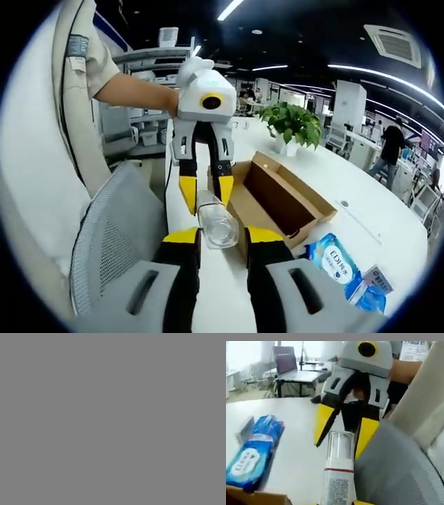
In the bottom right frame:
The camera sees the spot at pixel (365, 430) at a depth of 13.4 centimeters.
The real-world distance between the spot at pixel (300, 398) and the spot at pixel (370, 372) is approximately 65.2 centimeters.
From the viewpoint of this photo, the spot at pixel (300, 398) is 76.5 centimeters away.
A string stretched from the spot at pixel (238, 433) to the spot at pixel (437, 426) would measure 54.6 centimeters.
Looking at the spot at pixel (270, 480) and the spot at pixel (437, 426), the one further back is the spot at pixel (270, 480).
